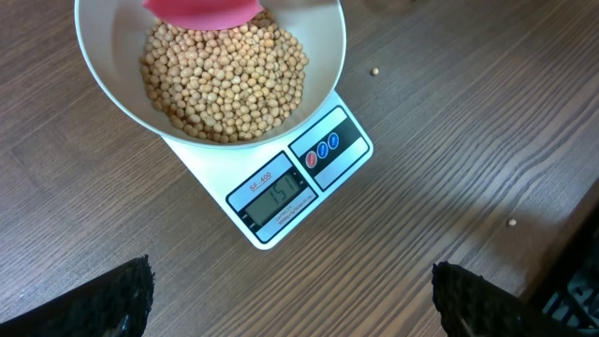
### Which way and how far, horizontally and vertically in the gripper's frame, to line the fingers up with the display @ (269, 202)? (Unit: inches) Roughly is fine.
Move 1 inch left and 3 inches down.

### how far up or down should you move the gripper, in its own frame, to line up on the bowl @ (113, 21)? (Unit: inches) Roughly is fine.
Move 3 inches up.

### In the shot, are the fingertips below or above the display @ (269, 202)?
In the shot, the fingertips are below the display @ (269, 202).

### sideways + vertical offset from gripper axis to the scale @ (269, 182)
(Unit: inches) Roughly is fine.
Move 1 inch left and 2 inches down.

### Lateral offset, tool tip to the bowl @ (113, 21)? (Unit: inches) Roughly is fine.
Estimate: 5 inches left.

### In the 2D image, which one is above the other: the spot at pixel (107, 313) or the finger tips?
The finger tips appear above the spot at pixel (107, 313) in the 2D image.

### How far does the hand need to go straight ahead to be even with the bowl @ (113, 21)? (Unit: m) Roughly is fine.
The bowl @ (113, 21) is 0.15 meters ahead.

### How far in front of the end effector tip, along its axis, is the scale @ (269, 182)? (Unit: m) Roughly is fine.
Roughly 0.17 meters ahead of the tips.

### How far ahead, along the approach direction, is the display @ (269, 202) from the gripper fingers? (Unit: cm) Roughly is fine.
About 16 centimeters, forward only.

